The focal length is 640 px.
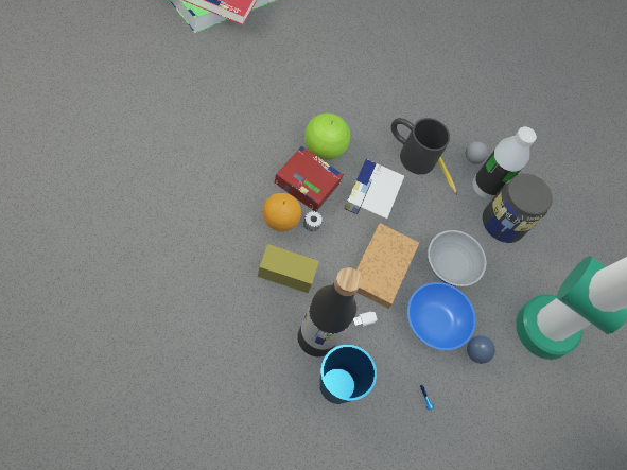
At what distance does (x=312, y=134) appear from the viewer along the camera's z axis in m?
1.055

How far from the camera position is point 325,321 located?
822 mm

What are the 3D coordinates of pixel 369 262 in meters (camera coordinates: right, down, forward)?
(0.089, 0.044, 1.006)

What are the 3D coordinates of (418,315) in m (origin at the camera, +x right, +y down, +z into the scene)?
(0.165, 0.127, 0.999)

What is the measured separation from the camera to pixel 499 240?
1081 mm

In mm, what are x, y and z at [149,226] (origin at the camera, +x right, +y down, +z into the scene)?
(-251, -12, 998)

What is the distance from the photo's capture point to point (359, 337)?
0.972 metres

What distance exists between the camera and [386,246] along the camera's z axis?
3.359 feet

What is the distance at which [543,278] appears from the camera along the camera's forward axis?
107.0 centimetres

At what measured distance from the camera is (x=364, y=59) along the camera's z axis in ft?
3.998

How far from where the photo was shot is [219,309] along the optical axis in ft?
3.140

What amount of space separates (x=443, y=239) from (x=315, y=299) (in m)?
0.316

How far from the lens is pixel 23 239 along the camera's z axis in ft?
3.143
